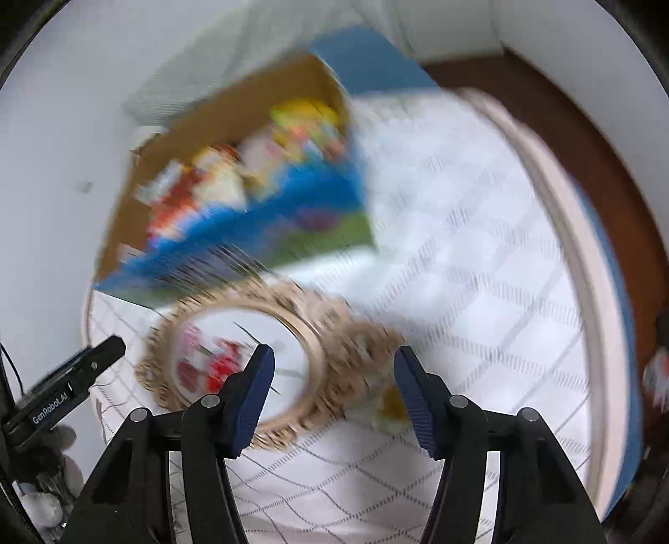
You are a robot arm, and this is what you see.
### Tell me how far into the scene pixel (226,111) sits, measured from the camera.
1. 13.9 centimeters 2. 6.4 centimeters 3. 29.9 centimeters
3. 29.9 centimeters

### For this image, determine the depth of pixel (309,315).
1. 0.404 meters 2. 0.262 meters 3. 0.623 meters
2. 0.262 meters

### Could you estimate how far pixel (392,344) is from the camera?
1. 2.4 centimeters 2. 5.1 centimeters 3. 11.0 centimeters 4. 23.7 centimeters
4. 23.7 centimeters

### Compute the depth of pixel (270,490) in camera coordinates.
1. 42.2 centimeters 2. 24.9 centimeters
2. 24.9 centimeters

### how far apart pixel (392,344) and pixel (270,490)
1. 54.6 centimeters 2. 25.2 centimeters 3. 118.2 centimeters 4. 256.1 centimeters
2. 25.2 centimeters

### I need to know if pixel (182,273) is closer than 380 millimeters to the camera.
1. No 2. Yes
2. Yes

